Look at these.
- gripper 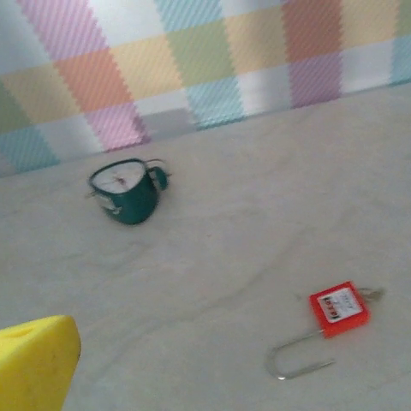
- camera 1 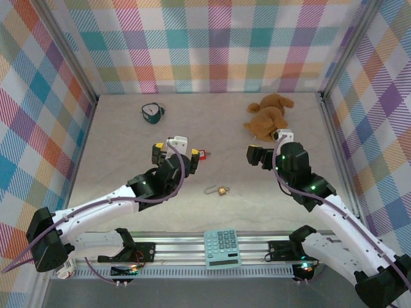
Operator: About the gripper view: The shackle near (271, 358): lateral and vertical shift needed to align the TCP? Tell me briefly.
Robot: Just 2.5 cm to the right and 19.3 cm down.
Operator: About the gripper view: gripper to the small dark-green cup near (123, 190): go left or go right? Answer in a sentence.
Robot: It's left for the small dark-green cup near (123, 190).
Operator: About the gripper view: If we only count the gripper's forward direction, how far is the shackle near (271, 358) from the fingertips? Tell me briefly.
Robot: 15.2 cm.
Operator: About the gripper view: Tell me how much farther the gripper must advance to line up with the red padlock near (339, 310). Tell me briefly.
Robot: About 17.0 cm, forward only.
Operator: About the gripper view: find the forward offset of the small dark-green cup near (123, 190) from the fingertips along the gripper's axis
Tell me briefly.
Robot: 33.4 cm more.
